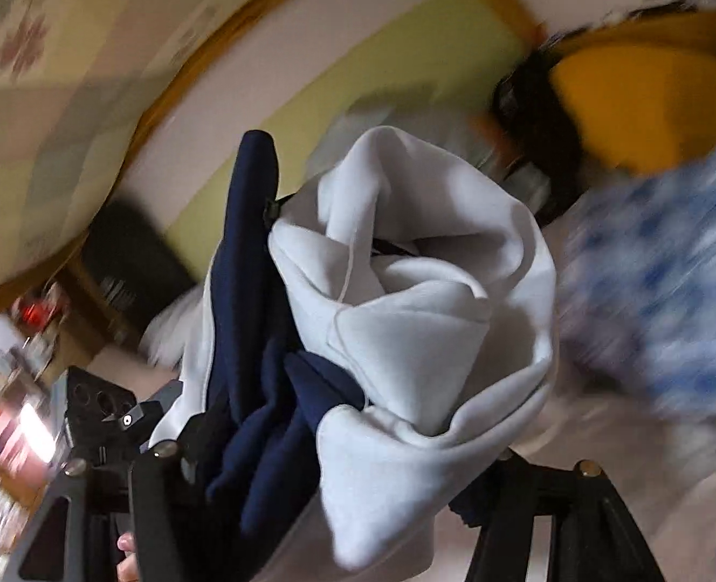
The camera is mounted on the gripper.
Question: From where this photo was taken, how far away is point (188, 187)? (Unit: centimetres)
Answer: Its depth is about 106.7 centimetres.

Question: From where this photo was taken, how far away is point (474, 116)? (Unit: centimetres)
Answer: Its depth is about 69.6 centimetres.

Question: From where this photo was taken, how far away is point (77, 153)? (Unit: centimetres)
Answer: Its depth is about 62.1 centimetres.

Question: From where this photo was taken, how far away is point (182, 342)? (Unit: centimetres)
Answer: Its depth is about 100.7 centimetres.

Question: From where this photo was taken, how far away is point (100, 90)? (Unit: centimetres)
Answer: Its depth is about 49.7 centimetres.

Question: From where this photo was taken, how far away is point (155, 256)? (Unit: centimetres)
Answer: Its depth is about 114.3 centimetres.

